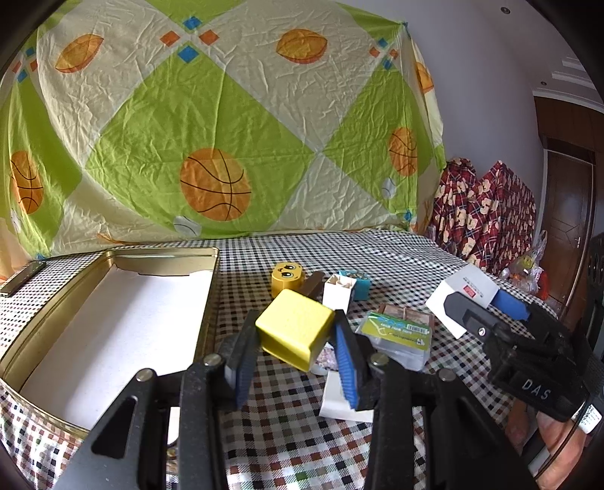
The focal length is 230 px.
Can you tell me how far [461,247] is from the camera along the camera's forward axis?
2.353 ft

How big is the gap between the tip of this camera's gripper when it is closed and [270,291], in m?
0.191

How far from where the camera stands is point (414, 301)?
0.306 m

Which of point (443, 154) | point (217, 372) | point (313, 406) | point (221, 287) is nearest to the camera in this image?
point (217, 372)

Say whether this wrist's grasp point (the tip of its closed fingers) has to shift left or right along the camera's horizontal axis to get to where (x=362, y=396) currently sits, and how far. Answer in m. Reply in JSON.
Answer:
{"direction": "right", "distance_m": 0.023}

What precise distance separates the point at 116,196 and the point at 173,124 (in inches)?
7.65

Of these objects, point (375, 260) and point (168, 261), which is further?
point (375, 260)

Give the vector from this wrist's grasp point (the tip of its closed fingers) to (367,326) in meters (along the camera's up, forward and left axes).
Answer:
(-0.033, 0.081, -0.071)

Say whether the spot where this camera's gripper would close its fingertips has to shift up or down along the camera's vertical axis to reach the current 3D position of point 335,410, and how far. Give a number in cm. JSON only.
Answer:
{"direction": "down", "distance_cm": 7.1}

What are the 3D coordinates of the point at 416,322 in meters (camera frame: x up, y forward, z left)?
(-0.074, 0.229, -0.138)

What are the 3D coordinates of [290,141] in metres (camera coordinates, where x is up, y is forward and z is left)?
(0.260, 0.471, 0.010)

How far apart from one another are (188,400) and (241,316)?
20.8cm

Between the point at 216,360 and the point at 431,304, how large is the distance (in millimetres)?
147

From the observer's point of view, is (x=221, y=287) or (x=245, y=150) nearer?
(x=221, y=287)

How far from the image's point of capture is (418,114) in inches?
23.00

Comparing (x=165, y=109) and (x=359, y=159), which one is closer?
(x=165, y=109)

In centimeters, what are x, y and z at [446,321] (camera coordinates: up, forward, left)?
(-4.6, 13.5, -10.8)

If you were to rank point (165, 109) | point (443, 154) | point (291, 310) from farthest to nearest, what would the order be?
1. point (443, 154)
2. point (165, 109)
3. point (291, 310)

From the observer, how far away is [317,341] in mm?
96

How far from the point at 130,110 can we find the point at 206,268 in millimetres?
370

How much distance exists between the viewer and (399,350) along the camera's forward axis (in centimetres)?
18.2

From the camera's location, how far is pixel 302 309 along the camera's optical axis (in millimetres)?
105

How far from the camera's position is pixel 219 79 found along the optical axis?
1.163 ft

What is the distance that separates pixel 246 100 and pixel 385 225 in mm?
514

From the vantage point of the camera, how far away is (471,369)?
0.168 m

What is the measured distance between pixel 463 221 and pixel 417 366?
2.563 feet

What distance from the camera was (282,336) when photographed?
96 millimetres
